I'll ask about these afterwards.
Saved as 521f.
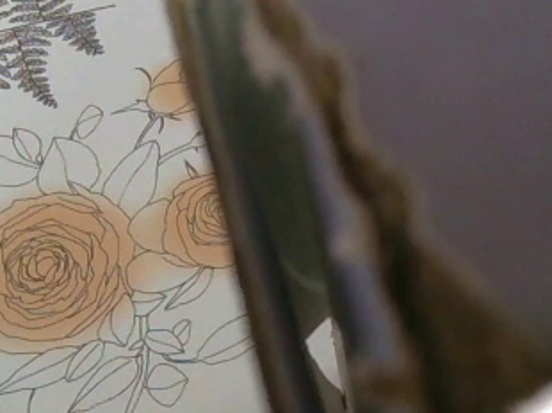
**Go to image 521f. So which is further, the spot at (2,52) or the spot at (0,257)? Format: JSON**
{"estimate": "spot at (2,52)"}

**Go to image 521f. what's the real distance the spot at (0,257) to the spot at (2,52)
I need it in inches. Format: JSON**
{"estimate_in": 2.4}

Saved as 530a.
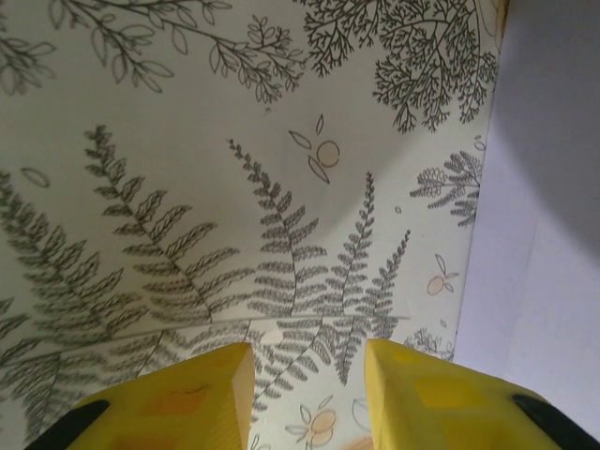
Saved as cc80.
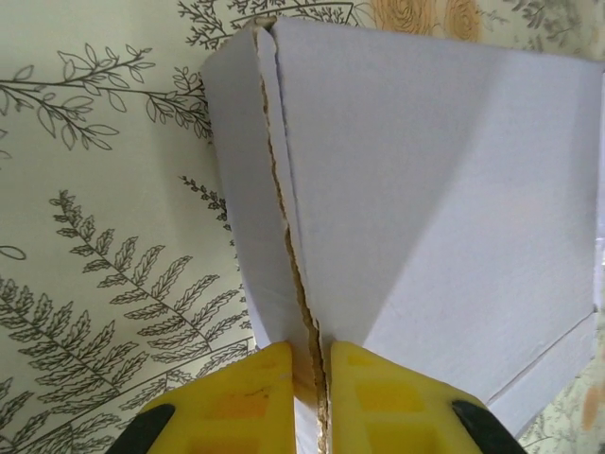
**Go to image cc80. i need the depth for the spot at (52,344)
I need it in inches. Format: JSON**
{"estimate_in": 3.3}

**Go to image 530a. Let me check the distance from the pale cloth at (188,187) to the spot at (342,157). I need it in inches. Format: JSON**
{"estimate_in": 1.7}

